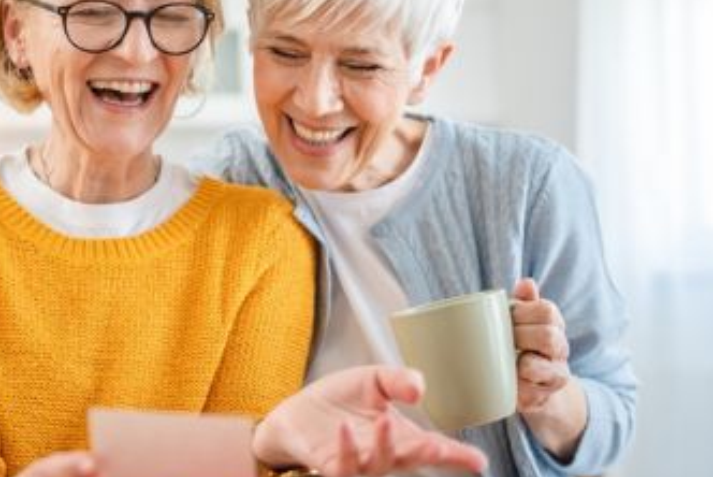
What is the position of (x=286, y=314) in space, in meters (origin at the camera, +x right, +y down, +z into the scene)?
(-0.07, 0.08, 1.47)

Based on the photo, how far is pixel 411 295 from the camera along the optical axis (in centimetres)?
160

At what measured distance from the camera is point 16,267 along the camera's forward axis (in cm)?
137

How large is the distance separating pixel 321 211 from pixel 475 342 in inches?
21.7

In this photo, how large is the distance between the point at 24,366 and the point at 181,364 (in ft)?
0.52

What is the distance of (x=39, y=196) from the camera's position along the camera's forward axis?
4.73ft

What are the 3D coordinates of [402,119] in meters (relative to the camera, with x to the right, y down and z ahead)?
(0.06, -0.15, 1.80)

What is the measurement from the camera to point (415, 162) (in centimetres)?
171

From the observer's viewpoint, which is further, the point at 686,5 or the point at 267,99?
the point at 686,5

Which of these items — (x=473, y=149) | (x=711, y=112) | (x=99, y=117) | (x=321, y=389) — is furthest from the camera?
(x=711, y=112)

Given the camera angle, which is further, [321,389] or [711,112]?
[711,112]

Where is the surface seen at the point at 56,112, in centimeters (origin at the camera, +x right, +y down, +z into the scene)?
(-31, -13, 144)

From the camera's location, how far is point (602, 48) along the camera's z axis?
15.4 feet

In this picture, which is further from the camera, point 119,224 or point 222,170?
point 222,170

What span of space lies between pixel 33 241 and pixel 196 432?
1.97 feet

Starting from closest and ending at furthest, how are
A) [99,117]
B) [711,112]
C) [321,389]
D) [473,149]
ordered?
1. [321,389]
2. [99,117]
3. [473,149]
4. [711,112]

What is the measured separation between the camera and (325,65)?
1.52m

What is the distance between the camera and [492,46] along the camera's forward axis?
5.69 metres

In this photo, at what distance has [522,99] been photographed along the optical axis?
5526 mm

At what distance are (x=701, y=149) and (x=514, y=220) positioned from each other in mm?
2754

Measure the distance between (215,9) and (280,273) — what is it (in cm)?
29

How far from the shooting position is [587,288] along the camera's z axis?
166cm

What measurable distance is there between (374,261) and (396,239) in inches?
1.6
